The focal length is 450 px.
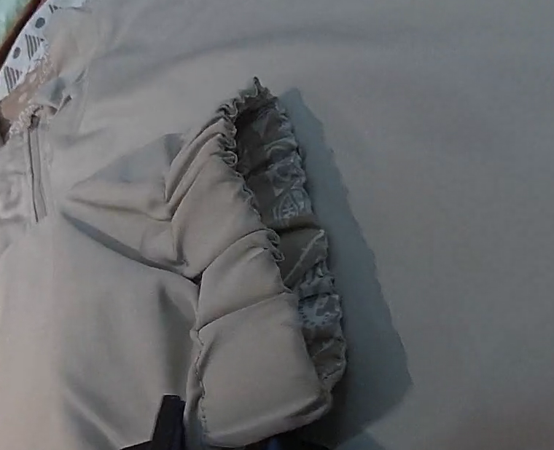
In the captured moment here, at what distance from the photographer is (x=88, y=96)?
0.261 metres

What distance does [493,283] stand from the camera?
0.300 ft

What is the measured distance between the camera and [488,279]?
9.2cm

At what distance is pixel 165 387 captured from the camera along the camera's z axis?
0.435 feet

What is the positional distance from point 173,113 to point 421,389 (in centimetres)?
15.5

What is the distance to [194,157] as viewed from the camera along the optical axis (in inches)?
5.32

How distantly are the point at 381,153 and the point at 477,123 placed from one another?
1.13 inches

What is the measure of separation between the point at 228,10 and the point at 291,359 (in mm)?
176

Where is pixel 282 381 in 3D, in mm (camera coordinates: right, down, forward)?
(2, 34, 93)

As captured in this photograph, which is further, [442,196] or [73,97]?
[73,97]

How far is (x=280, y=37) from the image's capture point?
171 mm

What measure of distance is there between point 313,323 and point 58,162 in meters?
0.216

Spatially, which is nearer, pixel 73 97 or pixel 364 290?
pixel 364 290

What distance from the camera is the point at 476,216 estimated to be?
10.0 centimetres

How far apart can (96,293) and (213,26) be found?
0.451ft

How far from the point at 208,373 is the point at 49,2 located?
48.6 centimetres

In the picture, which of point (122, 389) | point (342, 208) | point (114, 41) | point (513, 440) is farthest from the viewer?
point (114, 41)

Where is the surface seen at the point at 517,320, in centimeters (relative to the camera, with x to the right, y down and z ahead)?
(5.2, 1.8, 8.5)

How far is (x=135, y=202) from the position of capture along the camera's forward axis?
0.158 m

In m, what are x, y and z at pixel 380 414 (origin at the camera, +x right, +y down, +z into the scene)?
(0.025, 0.042, 0.095)

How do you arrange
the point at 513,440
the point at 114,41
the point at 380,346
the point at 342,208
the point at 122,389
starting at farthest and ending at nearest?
the point at 114,41, the point at 122,389, the point at 342,208, the point at 380,346, the point at 513,440

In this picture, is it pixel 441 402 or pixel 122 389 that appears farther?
pixel 122 389

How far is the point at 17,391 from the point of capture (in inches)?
7.55
